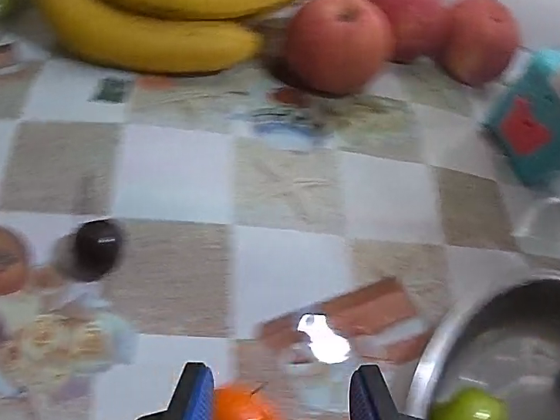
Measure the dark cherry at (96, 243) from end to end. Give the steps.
Actual size ≈ 2.9 cm
Edges: (94, 279), (99, 220)
Size in pixels = √((99 - 94)² + (279 - 220)²) = 59 px
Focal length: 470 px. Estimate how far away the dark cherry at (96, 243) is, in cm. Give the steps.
Depth = focal length × actual size / size in pixels = 470 × 2.9 / 59 = 23.1 cm
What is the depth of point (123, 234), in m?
0.239
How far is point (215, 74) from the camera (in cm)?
30.8
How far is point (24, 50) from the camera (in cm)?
28.1
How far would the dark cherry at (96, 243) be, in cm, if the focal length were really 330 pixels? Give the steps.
Depth = focal length × actual size / size in pixels = 330 × 2.9 / 59 = 16.2 cm
